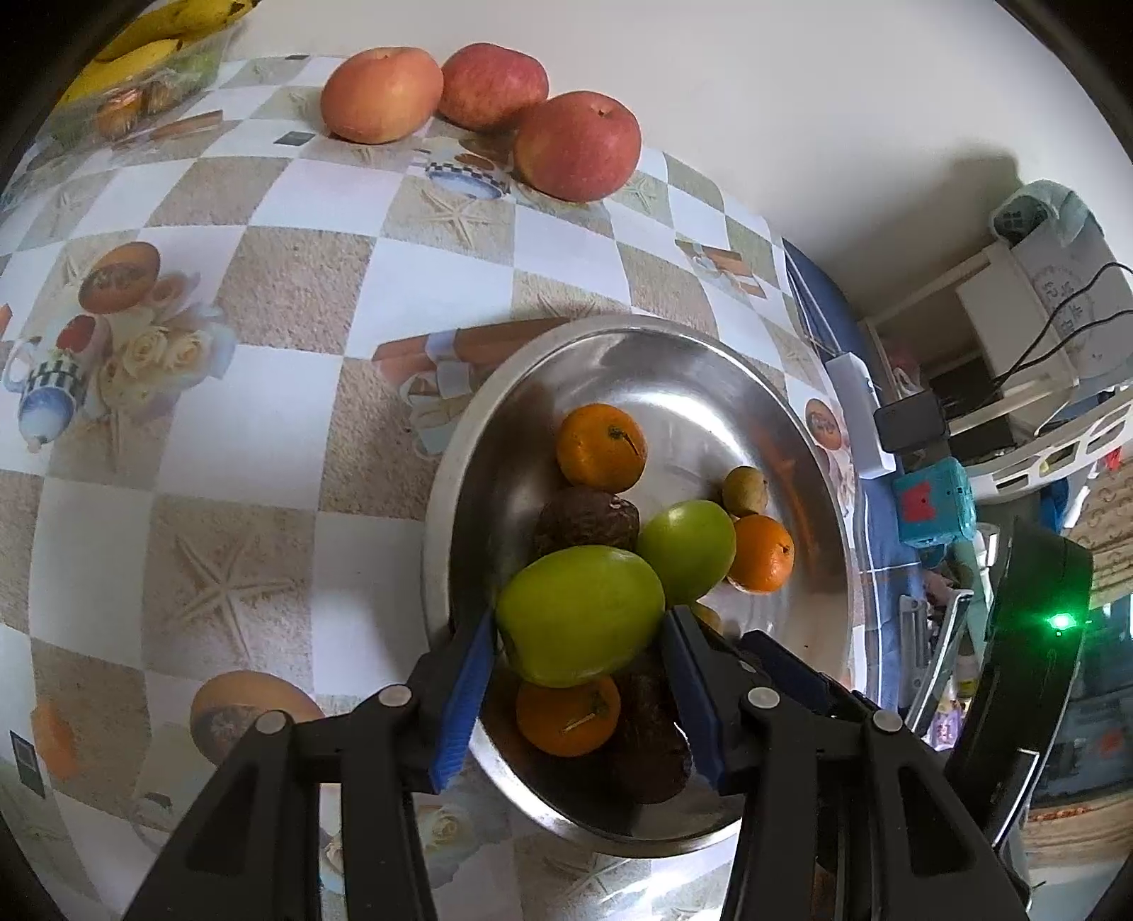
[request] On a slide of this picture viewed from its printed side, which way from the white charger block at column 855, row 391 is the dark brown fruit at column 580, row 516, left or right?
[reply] Left.
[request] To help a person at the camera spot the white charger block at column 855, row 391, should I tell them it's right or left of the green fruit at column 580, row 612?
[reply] Right.
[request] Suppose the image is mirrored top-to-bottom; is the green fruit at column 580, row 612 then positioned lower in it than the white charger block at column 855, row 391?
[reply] No.
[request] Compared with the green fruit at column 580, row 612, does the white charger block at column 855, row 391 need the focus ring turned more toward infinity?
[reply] Yes.
